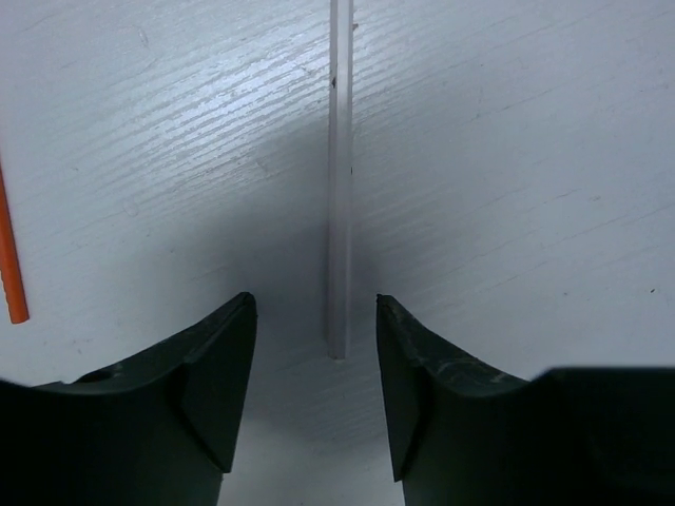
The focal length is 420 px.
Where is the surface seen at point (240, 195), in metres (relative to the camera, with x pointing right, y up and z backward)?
(-0.030, 0.021, -0.141)

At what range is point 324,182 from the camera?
0.141 m

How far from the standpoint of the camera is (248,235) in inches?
5.69

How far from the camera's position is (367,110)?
5.34 inches

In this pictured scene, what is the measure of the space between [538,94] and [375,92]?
0.055 meters

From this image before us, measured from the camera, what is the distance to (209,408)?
93 millimetres

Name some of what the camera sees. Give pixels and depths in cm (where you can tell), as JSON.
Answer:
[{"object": "thin silver-white chopstick", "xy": [340, 179], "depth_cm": 14.1}, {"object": "red chopstick", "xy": [11, 264]}]

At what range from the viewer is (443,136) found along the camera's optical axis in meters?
0.140

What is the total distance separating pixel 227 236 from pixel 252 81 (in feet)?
0.169

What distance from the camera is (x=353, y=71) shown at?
0.132 metres

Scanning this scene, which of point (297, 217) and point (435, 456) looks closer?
point (435, 456)

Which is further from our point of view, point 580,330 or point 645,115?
point 580,330

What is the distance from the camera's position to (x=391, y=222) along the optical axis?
14.7 cm

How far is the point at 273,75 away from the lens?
0.131 meters

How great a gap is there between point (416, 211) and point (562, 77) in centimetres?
6.5

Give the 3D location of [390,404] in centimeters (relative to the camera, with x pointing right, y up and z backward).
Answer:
(1.6, -3.9, -10.8)

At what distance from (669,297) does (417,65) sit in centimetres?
13.4

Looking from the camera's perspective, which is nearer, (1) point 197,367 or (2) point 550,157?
(1) point 197,367
